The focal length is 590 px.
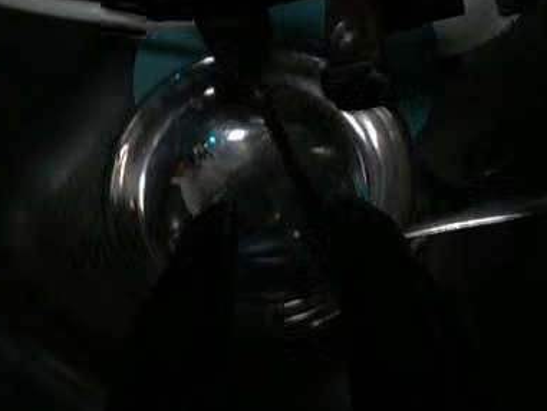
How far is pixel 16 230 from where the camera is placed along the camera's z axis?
33.0cm

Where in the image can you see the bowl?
[254, 154]

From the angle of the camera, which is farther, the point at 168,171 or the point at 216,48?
the point at 168,171

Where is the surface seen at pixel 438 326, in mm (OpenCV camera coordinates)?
(20, 15, 75)

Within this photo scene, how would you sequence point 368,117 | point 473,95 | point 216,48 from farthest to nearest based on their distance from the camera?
point 473,95 → point 368,117 → point 216,48

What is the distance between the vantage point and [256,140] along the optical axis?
29.7 cm

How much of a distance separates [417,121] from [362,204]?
289 millimetres

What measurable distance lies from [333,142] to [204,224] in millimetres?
202

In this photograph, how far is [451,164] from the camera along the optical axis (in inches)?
14.16

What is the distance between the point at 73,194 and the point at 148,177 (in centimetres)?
7.8

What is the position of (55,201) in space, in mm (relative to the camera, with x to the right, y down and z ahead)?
(-134, -2, 352)

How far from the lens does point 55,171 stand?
14.05 inches

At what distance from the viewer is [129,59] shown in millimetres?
381

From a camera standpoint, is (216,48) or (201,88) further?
(201,88)

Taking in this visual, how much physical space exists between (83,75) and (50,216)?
3.67 inches

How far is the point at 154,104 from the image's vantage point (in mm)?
313

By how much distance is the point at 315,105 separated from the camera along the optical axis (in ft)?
0.960

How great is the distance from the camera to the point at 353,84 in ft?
0.384
